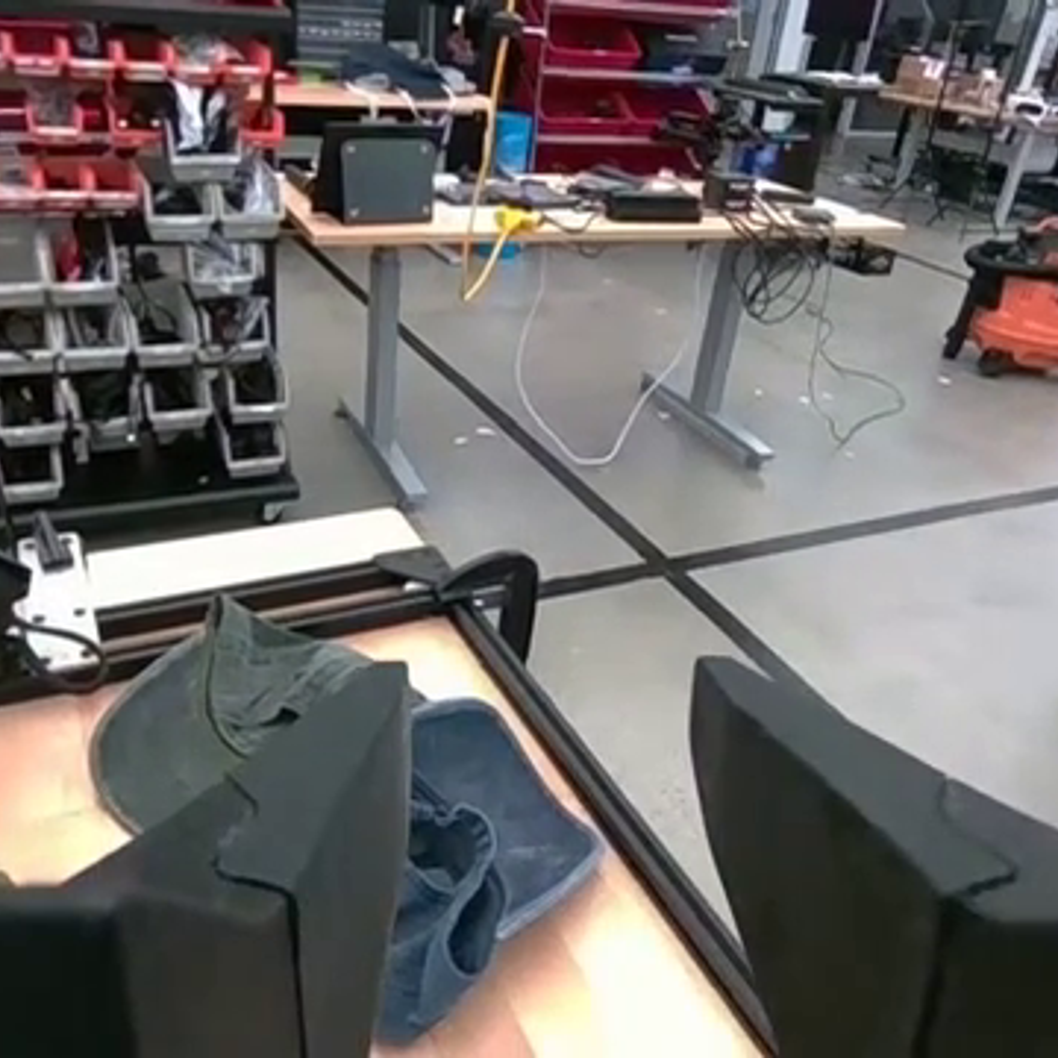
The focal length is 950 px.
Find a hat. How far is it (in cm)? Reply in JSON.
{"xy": [230, 689], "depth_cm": 69.5}
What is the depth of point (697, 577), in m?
2.571
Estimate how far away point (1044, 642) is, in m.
2.431
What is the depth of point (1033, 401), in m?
3.930
